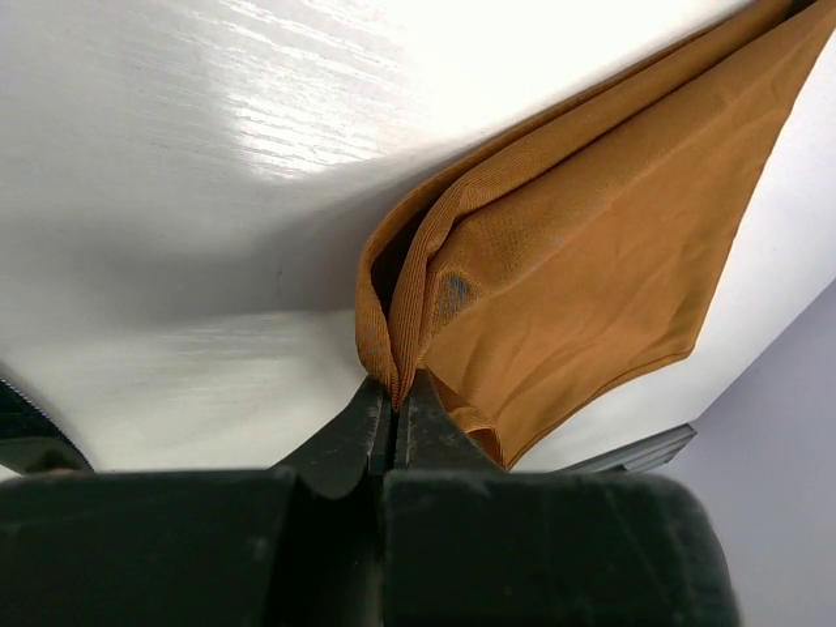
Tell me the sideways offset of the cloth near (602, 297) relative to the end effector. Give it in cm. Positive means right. 8.7
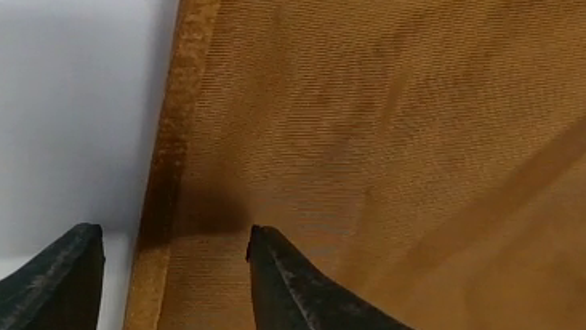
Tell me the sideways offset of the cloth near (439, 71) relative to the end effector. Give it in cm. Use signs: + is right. 6.1
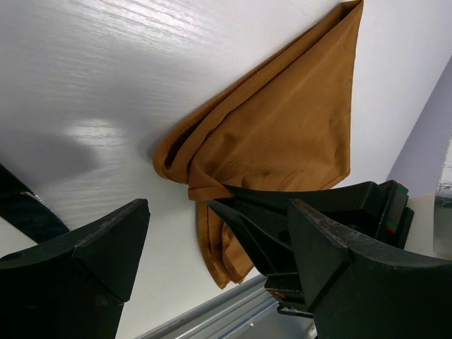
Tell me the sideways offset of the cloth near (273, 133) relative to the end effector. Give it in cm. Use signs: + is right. 4.9
